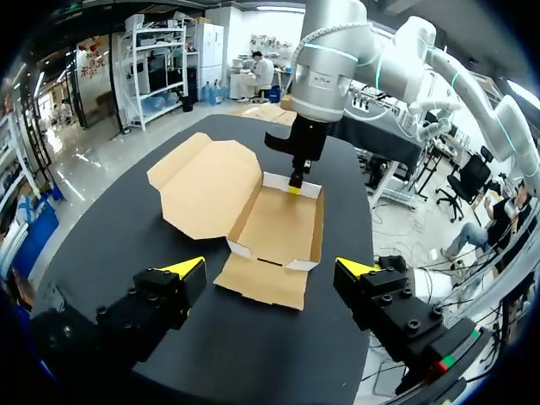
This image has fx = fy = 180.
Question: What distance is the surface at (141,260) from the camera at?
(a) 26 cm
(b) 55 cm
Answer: (a) 26 cm

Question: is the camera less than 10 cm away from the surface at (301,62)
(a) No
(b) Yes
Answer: (a) No

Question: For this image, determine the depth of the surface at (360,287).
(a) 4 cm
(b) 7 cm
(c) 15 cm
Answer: (b) 7 cm

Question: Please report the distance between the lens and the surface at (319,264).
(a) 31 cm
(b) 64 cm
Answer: (a) 31 cm

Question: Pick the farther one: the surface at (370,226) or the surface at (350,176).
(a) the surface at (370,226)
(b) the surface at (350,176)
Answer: (b) the surface at (350,176)

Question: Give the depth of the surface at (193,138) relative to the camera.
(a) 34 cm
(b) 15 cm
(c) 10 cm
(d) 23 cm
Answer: (a) 34 cm

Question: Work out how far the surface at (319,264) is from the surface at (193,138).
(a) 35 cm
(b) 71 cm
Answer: (a) 35 cm

